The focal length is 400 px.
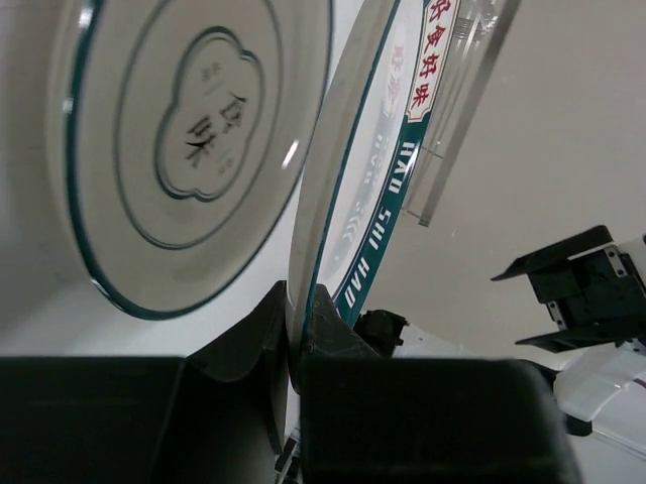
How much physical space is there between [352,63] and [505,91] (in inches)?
30.71

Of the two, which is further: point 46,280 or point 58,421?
point 46,280

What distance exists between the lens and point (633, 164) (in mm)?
719

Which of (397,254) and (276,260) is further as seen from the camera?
(397,254)

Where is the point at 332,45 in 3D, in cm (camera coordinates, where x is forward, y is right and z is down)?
(28.0, 1.2, -14.2)

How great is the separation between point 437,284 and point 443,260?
7.5 centimetres

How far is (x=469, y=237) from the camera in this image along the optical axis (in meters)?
0.924

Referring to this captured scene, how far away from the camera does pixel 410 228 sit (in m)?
0.982

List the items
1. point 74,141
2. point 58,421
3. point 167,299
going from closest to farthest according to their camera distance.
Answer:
point 58,421 → point 74,141 → point 167,299

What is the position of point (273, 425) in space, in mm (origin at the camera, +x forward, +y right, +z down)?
(89, -10, 40)

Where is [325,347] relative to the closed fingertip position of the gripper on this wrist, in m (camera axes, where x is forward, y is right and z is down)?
(-0.065, 0.007, 0.005)

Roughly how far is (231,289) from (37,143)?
0.617ft

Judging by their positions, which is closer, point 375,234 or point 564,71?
point 375,234

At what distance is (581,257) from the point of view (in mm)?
424

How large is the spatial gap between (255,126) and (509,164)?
738 mm

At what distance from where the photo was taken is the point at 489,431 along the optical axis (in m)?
0.030

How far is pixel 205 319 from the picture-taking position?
0.268 meters

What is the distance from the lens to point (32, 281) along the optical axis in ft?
0.422

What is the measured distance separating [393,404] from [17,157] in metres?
0.124

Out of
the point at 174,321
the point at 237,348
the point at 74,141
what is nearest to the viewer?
the point at 237,348

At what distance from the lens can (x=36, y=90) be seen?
107mm

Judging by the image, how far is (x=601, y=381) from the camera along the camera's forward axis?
22.15 inches

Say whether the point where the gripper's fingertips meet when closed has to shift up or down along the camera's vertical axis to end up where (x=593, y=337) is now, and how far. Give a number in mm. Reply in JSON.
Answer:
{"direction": "down", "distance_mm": 78}

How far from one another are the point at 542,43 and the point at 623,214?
0.364m

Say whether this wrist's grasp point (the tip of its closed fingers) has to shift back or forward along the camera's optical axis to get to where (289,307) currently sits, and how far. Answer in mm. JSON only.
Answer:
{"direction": "back", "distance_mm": 37}

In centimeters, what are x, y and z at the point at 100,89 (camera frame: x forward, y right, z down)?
(11.8, -6.5, -4.7)

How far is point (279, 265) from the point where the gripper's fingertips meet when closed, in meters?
0.229
